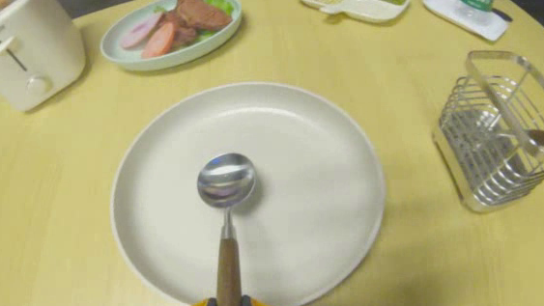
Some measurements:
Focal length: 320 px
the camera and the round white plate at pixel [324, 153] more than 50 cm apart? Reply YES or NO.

NO.

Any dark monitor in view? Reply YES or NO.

NO.

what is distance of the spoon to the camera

Close to 23.7 cm.

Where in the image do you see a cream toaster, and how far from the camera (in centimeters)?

[23, 44], 29.0 cm

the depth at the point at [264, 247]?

Approximately 22.4 cm.

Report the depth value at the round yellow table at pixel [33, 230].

Estimated at 24.9 cm.

